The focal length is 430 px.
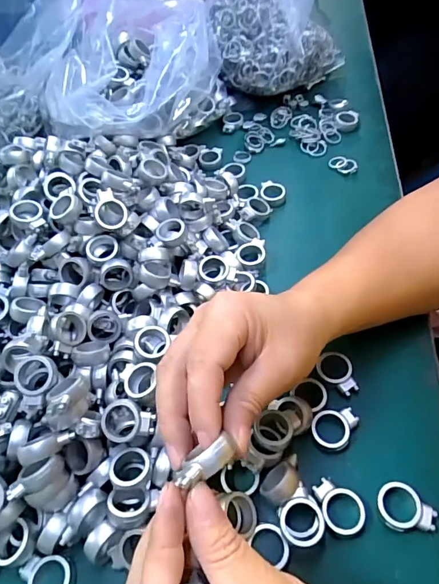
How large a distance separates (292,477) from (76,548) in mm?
144

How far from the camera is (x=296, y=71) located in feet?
1.591

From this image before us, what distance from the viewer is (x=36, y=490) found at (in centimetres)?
26.3

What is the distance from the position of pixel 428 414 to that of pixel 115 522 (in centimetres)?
21.8

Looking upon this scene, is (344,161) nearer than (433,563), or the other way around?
(433,563)

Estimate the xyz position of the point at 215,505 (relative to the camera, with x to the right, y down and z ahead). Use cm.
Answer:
(-0.2, 9.4, 19.5)

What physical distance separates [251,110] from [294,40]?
0.096 m

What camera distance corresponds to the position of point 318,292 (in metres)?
0.274

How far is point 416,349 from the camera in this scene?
1.102 ft

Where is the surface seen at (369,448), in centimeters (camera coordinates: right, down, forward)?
(10.1, 10.5, 29.5)

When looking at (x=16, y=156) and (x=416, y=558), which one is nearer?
(x=416, y=558)

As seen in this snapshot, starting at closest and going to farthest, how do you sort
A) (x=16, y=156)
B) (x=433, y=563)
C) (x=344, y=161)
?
(x=433, y=563) < (x=16, y=156) < (x=344, y=161)

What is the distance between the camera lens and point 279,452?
28.8cm

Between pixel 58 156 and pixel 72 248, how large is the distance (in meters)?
0.093

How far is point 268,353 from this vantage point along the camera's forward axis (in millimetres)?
237

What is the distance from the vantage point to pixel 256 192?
43.9 cm

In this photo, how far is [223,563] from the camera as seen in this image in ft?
0.597

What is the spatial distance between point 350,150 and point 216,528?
15.91 inches

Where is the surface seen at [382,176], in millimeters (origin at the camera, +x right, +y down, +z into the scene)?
(168, -120, 440)

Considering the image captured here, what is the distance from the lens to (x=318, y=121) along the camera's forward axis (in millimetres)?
496

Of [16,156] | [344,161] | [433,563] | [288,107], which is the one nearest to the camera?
[433,563]

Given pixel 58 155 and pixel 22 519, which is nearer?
pixel 22 519

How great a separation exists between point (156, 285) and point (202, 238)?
7.2 cm
